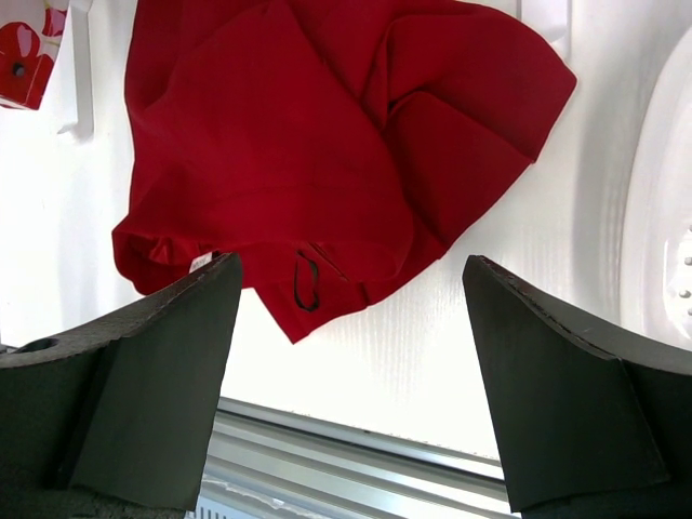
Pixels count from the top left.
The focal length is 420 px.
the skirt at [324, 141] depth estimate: 31.6 centimeters.
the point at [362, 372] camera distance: 38.1 centimeters.
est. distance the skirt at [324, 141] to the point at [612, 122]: 21.0 centimeters.
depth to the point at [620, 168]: 29.1 centimeters.
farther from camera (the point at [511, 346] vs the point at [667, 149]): The point at [667, 149].
